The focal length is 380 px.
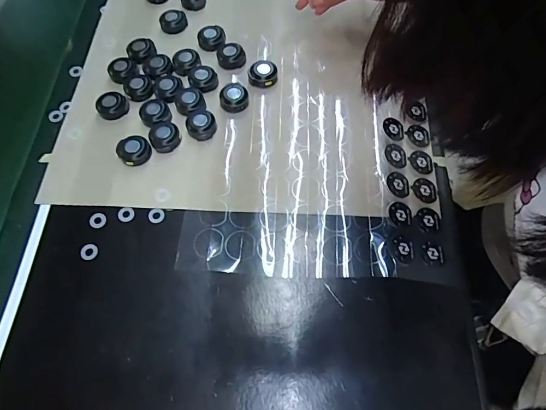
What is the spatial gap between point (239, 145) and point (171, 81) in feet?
0.336

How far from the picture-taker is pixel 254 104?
388 mm

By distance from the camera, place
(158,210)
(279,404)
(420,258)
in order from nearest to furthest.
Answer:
(279,404) → (420,258) → (158,210)

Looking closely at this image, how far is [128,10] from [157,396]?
419 mm

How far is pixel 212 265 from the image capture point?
1.029 ft

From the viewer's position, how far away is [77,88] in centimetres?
40.7

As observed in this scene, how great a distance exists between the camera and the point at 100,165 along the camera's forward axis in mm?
359

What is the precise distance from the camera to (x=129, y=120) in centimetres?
37.9

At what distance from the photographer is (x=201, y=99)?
381 mm

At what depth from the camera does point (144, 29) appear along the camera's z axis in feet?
1.416

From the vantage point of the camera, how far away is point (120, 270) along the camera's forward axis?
0.320 metres

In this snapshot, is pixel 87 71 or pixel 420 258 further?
pixel 87 71

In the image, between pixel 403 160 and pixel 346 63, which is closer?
pixel 403 160

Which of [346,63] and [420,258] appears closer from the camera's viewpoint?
[420,258]

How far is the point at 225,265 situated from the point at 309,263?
0.071 meters

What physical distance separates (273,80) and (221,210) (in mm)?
155

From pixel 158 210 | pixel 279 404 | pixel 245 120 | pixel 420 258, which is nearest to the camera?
pixel 279 404

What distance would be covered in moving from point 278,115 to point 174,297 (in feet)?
0.664

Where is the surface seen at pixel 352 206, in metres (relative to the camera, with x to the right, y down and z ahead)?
(0.069, 0.002, 0.327)

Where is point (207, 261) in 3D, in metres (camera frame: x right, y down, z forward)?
(-0.054, 0.046, 0.313)

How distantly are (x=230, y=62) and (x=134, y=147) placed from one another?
13.9 cm

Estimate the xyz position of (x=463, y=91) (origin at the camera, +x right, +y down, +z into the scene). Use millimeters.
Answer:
(181, -107, 358)

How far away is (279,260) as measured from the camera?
318 mm
